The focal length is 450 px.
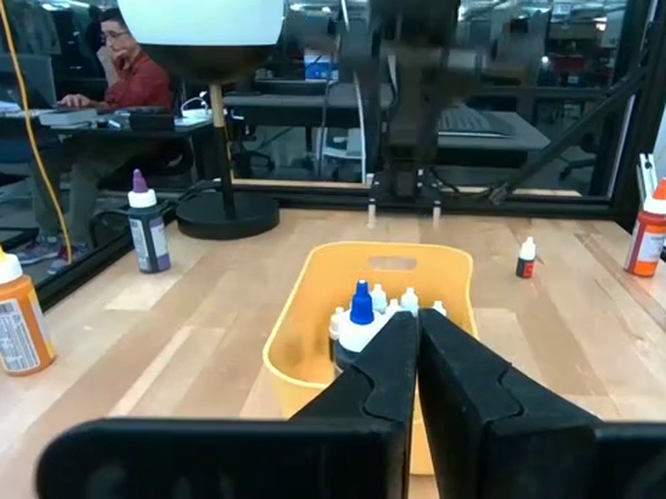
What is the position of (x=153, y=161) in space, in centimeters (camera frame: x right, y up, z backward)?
(-94.5, 46.7, -247.6)

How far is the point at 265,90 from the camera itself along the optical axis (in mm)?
1152

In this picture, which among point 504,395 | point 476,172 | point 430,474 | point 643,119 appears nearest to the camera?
point 504,395

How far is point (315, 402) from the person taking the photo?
0.207ft

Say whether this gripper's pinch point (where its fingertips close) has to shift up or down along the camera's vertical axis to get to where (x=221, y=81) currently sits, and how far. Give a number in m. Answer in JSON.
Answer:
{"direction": "up", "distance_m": 0.236}

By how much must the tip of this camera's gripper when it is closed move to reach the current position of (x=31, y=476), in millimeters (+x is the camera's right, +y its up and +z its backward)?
(-206, -120, -185)

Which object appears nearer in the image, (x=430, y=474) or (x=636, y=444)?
(x=636, y=444)

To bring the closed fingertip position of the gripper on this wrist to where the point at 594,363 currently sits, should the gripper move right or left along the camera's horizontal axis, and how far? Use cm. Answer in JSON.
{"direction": "right", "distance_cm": 21.0}

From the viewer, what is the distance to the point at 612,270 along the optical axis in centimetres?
54.1

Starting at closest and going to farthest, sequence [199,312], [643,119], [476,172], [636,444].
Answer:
[636,444] → [199,312] → [643,119] → [476,172]

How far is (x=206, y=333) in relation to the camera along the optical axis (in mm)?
435

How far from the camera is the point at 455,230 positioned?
68.1 cm

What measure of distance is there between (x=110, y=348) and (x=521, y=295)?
415 mm

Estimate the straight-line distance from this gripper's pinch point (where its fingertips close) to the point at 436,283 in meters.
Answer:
0.32

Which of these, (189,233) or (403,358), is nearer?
(403,358)

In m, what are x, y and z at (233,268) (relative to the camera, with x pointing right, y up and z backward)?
(-0.121, -0.023, -0.568)

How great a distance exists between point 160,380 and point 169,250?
0.922ft

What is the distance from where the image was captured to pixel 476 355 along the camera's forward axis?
76 millimetres

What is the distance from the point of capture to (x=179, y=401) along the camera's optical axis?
1.146ft

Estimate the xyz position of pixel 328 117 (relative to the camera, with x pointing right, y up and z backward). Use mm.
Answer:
(-9, 311, -1061)

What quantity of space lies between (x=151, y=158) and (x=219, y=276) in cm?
215.1

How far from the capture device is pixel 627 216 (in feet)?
2.29

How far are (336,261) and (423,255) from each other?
0.08m

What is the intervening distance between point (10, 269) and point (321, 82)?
998mm

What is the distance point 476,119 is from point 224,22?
3.289 feet

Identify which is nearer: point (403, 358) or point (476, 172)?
point (403, 358)

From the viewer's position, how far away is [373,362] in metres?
0.07
